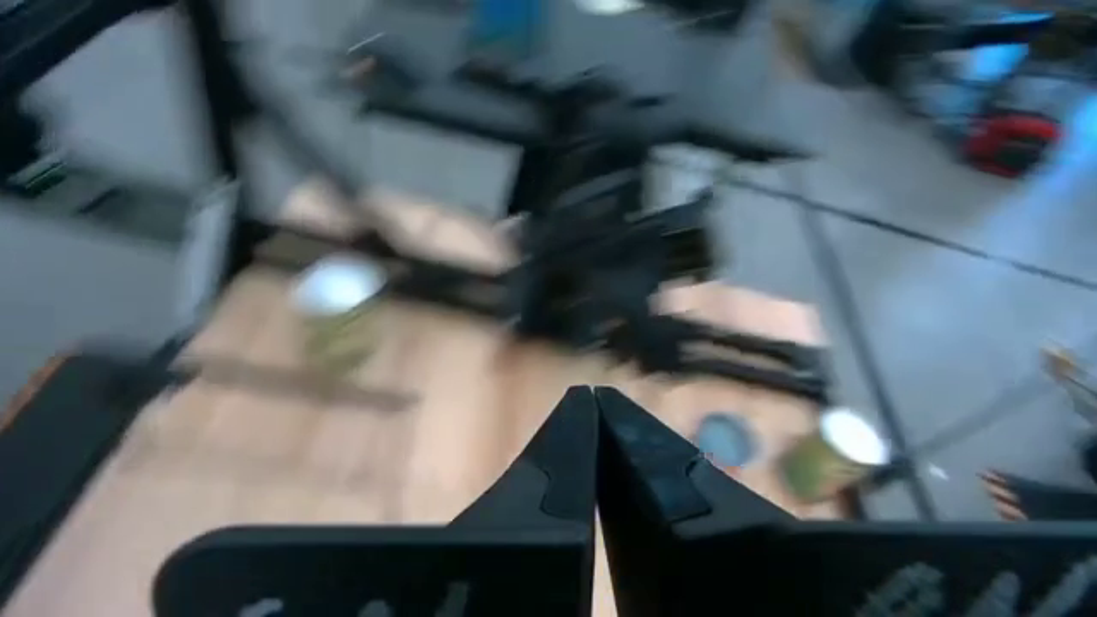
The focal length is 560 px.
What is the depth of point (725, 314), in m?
0.79
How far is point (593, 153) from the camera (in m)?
0.45
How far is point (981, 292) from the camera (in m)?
2.90
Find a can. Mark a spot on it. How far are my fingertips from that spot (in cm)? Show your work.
Where the fingertips would meet: pixel (598, 406), depth ≈ 10.9 cm
Can: pixel (828, 461), depth ≈ 57.2 cm
Ahead = object depth - fingertip depth = 57.2 - 10.9 = 46.3 cm
Right of the fingertips ≈ 28.5 cm
Down from the fingertips ≈ 13.7 cm
Straight-line distance = sqrt(ahead^2 + right^2 + down^2) = sqrt(46.3^2 + 28.5^2 + 13.7^2) = 56.1 cm
